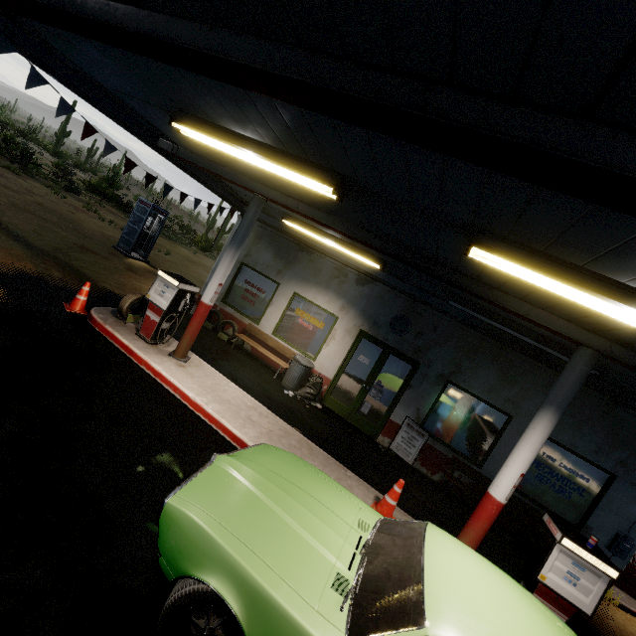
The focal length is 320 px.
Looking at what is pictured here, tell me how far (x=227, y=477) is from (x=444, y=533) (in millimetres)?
2318

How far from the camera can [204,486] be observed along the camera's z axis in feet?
9.81

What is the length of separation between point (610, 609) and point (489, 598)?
7540 millimetres

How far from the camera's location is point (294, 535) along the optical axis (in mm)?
2842

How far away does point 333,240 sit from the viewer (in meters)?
7.76

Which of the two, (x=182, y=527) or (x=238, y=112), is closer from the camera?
(x=182, y=527)

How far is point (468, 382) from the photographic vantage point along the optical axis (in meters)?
8.35

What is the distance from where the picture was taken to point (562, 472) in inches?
298

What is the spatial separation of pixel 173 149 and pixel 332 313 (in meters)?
5.82

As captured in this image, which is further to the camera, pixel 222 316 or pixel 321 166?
pixel 222 316

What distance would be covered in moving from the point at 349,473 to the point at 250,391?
3.08 meters

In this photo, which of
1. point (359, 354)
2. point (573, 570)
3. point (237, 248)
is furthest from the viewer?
point (359, 354)

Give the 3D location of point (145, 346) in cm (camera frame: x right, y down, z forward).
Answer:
(-363, 60, 669)

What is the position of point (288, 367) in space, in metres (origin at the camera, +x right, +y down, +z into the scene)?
(-0.89, 1.49, 9.65)

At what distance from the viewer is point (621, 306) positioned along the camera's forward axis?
2.88 m

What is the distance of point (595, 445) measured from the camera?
7.36 meters

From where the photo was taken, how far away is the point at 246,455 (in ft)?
12.4

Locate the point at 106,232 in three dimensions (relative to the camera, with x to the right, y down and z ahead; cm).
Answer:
(-1190, -484, 1792)

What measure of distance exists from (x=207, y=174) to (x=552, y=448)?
1143cm

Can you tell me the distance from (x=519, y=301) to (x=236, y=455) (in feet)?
14.6

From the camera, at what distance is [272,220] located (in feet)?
34.5

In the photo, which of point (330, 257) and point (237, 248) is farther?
point (330, 257)

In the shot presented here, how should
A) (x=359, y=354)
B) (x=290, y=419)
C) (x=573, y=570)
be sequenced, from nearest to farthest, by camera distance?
(x=573, y=570) → (x=290, y=419) → (x=359, y=354)
